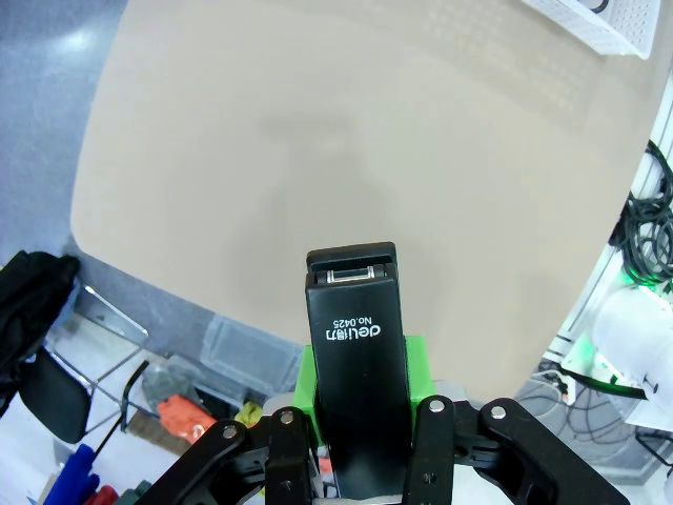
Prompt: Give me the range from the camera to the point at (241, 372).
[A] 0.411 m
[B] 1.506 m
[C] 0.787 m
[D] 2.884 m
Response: B

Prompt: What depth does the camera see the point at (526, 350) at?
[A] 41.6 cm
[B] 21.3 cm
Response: A

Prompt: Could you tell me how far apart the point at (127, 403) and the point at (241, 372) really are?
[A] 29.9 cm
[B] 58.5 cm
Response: B

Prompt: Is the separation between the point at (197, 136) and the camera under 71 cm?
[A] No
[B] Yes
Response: B

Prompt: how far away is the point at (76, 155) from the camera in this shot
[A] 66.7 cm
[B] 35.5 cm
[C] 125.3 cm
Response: C

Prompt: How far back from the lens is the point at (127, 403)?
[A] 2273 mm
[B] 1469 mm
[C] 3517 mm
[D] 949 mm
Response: B

